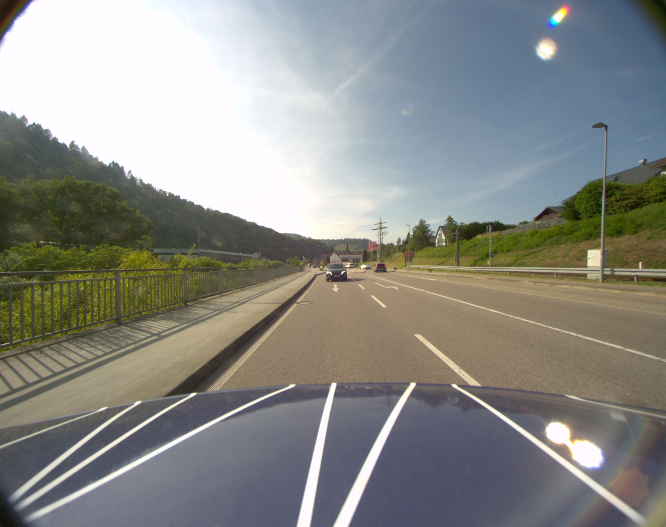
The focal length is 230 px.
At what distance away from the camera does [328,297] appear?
463 inches

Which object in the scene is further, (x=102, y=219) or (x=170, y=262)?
(x=102, y=219)

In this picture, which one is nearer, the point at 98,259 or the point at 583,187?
the point at 583,187

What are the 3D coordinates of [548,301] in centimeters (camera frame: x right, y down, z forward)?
(819, 136, 893)

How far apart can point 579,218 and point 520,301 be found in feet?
116

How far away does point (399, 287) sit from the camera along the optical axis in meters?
15.2

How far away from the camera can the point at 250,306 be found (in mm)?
8265

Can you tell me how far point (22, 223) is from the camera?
4869cm

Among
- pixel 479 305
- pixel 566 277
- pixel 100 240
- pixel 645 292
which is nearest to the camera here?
pixel 479 305

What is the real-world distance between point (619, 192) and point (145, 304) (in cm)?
4346

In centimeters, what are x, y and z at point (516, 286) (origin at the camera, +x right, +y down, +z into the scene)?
(1088, 119, 1396)

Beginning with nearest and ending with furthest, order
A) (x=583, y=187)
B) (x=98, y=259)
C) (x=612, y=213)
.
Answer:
(x=612, y=213)
(x=583, y=187)
(x=98, y=259)

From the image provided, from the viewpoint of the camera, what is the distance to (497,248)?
1667 inches

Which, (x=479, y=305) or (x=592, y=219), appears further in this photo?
(x=592, y=219)

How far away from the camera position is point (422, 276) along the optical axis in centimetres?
2389

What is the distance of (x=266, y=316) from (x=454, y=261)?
5615cm

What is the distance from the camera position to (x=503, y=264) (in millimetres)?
34894

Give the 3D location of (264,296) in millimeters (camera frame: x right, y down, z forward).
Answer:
(-3272, 1407, 10872)

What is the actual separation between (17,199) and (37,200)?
12.0 meters

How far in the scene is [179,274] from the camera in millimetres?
7257

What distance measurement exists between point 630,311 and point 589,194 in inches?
1320

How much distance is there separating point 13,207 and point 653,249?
95412mm

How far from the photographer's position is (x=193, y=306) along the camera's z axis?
319 inches
